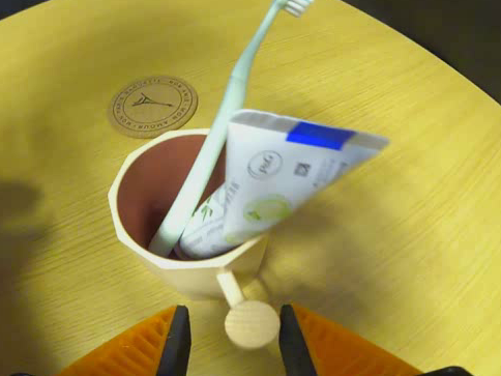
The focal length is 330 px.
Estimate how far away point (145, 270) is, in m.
0.213
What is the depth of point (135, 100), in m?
0.323
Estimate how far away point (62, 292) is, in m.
0.202
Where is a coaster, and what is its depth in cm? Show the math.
Location: (151, 107)
Opposite edges: (111, 120), (195, 90)
Span in the image = sqrt((195 - 111)^2 + (120 - 90)^2) = 89 px
Real span ≈ 9.0 cm
Depth = focal length * real span / span in the image = 330 * 9.0 / 89 = 33.4 cm
